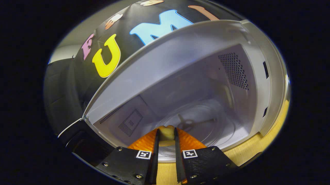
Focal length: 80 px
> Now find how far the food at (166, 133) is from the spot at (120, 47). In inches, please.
20.7
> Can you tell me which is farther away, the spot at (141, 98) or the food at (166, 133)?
spot at (141, 98)
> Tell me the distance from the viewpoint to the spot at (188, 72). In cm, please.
28.7
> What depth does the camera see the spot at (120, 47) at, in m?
0.374
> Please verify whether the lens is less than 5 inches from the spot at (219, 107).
no
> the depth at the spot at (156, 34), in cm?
31.8
